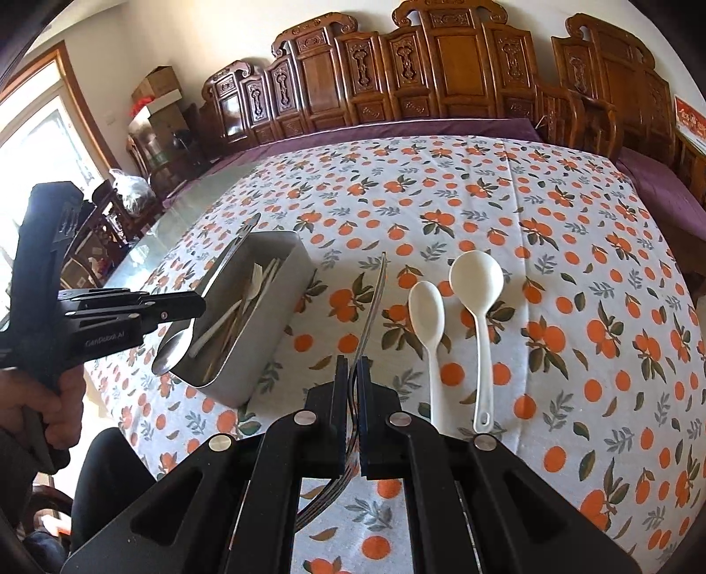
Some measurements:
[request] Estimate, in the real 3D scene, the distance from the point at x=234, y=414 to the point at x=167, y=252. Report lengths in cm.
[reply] That's roughly 51.3 cm.
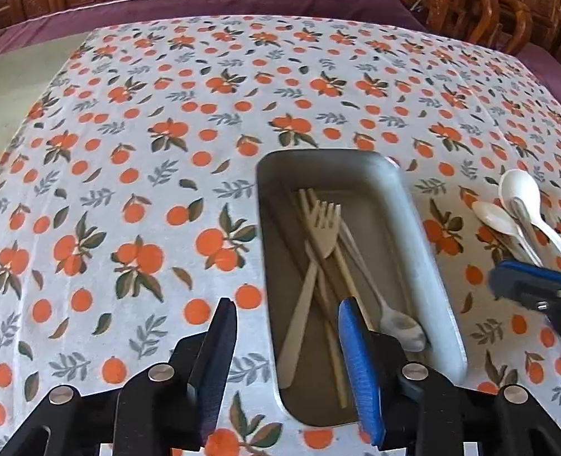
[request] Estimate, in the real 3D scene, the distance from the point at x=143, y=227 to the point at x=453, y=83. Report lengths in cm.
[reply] That's roughly 52.2 cm.
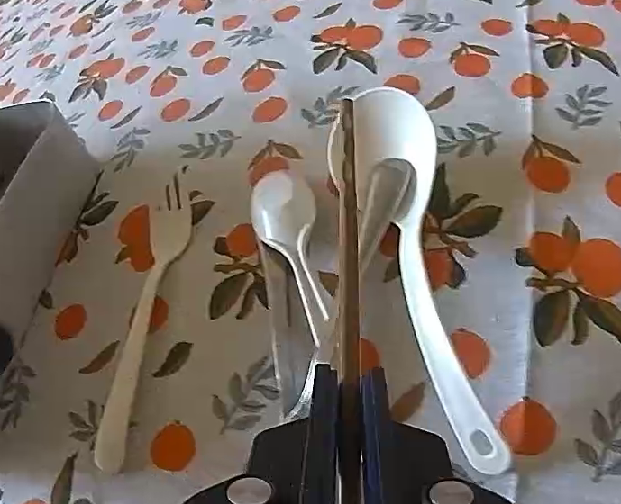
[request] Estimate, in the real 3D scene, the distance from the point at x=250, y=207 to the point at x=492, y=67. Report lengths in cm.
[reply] That's roughly 15.4 cm.
